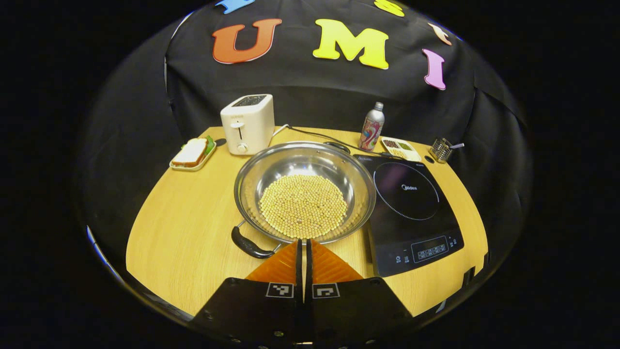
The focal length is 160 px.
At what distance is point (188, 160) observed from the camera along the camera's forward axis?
34.5cm

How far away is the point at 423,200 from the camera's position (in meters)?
0.288

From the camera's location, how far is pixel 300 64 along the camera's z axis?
48.1 centimetres

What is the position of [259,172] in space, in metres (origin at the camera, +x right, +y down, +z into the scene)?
(-0.106, -0.014, 0.320)

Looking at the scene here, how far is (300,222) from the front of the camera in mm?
272

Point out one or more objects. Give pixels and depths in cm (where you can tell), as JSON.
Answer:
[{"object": "black induction cooktop", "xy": [411, 208], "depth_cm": 27.2}, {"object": "wire basket", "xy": [441, 149]}, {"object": "metal bottle", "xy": [372, 126], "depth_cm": 43.0}, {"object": "wide steel pot", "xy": [300, 164], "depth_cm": 36.2}, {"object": "white toaster", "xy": [248, 123], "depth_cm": 35.2}, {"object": "small dish", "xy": [399, 148], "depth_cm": 49.8}]

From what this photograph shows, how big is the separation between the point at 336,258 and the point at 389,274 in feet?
0.510

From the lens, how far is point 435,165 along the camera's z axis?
0.472 metres

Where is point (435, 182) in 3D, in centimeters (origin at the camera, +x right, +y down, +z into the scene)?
(36.8, 1.5, 34.0)

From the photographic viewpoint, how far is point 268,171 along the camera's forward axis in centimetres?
33.4

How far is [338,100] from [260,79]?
357mm

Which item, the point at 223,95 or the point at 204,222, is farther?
the point at 223,95

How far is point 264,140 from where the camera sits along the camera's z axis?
0.420 meters

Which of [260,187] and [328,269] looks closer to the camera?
[328,269]

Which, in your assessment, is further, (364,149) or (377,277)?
(364,149)

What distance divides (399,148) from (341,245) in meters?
0.450

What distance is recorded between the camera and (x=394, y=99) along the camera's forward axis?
1.836 ft

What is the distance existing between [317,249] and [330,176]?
245 mm
